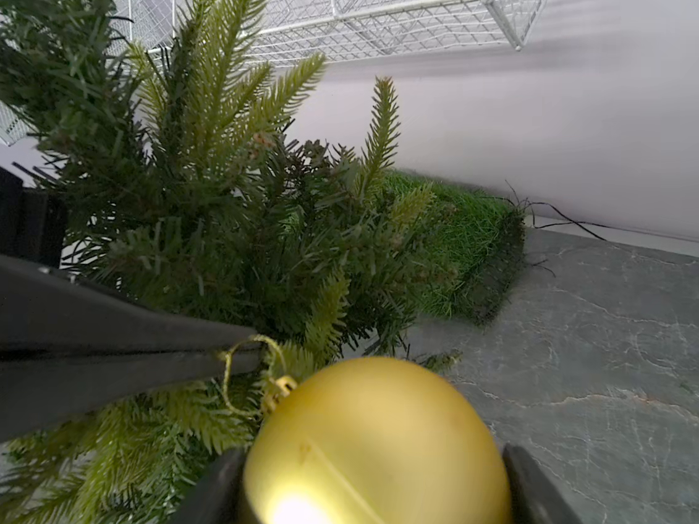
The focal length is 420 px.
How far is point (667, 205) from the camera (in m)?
0.409
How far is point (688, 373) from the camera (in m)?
0.341
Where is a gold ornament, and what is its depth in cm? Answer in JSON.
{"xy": [374, 521], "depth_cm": 6.7}
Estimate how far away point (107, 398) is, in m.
0.105
